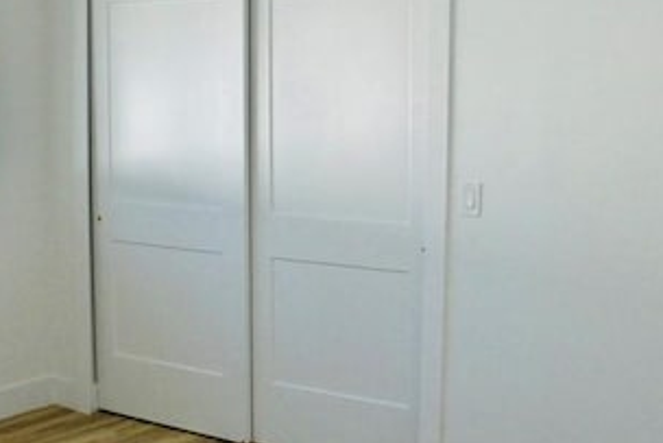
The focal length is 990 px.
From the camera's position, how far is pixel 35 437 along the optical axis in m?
4.46

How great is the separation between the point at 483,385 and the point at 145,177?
186cm

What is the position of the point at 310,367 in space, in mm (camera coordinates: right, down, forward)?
(-85, 607, 4178)

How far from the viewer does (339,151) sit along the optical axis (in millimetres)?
3997

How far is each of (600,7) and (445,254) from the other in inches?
41.1

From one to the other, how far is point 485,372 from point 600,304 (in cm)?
52

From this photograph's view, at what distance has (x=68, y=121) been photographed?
4.79 m

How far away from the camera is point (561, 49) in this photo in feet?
11.1

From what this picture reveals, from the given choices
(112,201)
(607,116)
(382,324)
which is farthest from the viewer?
(112,201)

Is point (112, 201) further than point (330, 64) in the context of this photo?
Yes

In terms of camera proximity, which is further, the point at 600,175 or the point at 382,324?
the point at 382,324

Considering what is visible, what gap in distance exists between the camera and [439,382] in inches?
148

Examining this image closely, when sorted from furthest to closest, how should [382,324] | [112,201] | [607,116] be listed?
[112,201] > [382,324] > [607,116]

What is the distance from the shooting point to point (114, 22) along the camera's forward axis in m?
4.58

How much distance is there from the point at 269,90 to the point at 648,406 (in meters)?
1.95

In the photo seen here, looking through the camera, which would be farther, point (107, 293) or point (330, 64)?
point (107, 293)

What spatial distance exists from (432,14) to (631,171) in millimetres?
926

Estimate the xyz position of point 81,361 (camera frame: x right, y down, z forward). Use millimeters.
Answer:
(-1196, 667, 4841)

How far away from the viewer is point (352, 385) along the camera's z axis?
4070mm

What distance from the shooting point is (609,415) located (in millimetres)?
3419

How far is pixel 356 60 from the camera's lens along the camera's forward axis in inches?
154

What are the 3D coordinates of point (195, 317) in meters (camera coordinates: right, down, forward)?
(-0.61, 0.43, 4.49)

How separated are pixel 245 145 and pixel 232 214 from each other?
1.02 ft
